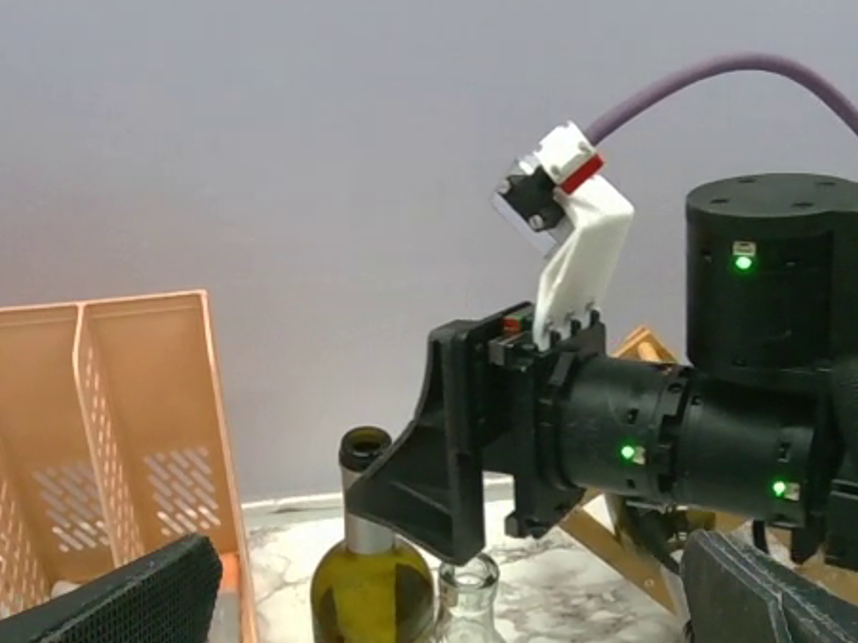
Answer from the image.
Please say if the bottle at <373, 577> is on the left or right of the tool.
left
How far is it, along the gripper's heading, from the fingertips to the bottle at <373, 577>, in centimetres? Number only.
16.2
